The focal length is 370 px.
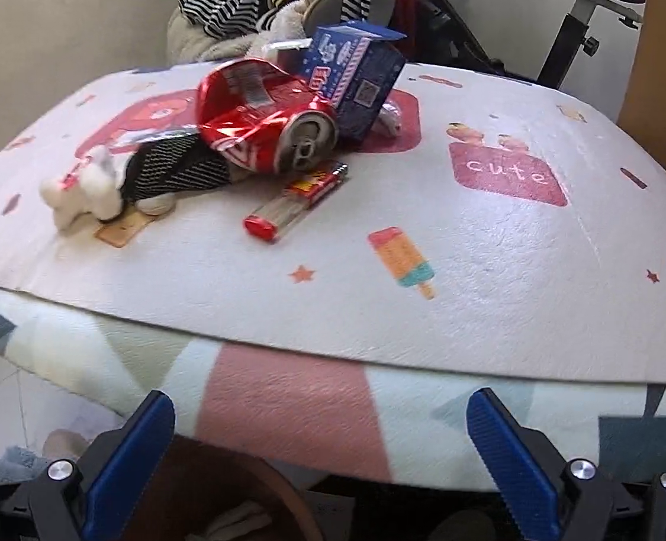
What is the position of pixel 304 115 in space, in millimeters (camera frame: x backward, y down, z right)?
(-214, -98, -17)

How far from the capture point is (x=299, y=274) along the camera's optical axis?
18.8 centimetres

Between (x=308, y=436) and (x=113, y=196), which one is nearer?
(x=308, y=436)

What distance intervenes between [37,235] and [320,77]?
0.882ft

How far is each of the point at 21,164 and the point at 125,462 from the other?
1.609ft

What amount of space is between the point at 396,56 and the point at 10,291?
13.42 inches

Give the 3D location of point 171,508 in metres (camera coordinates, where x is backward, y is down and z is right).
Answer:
(-0.354, 0.298, -0.203)

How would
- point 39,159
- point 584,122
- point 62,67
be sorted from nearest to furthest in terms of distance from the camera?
1. point 39,159
2. point 584,122
3. point 62,67

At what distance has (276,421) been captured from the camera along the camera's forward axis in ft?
0.46

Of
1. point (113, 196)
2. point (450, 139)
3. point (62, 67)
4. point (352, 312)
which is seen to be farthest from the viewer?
point (62, 67)

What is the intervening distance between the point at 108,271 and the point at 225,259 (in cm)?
7.9

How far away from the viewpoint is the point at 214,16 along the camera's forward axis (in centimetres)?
74.1

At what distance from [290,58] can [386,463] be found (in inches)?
12.52

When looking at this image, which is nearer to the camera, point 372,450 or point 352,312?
point 372,450

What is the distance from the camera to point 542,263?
0.19 meters

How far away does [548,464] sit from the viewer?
0.223ft

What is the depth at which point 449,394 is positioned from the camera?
14.2 cm

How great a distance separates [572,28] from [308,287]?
38.28 inches

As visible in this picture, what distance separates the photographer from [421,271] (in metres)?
0.19

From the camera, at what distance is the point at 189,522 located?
379 millimetres

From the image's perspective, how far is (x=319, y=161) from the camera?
0.815ft

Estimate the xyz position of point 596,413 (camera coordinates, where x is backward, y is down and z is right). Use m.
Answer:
(-0.128, 0.064, 0.124)

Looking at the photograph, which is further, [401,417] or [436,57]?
[436,57]
